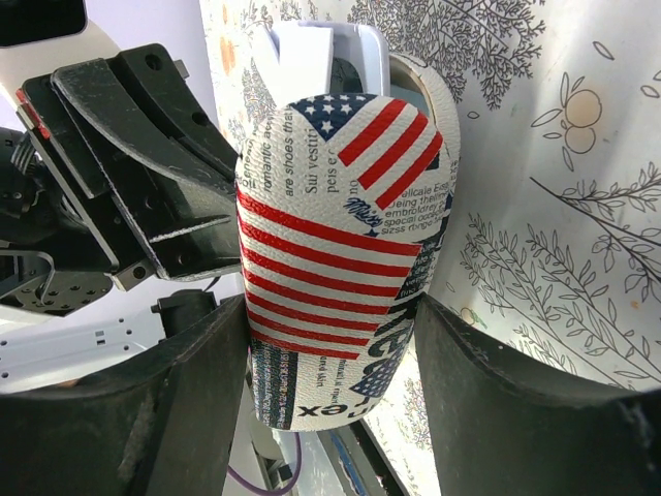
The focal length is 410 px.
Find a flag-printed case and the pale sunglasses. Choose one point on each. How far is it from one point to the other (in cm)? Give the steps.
Flag-printed case: pixel (336, 258), depth ≈ 11.0 cm
Pale sunglasses: pixel (305, 52), depth ≈ 12.2 cm
Offset in the image plane ≈ 6.3 cm
Depth offset = 12.2 - 11.0 = 1.2 cm
Straight-line distance = sqrt(offset in the image plane^2 + depth offset^2) = sqrt(6.3^2 + 1.2^2) = 6.4 cm
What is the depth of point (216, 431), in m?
0.104
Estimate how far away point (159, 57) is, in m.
0.182
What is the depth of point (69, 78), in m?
0.158
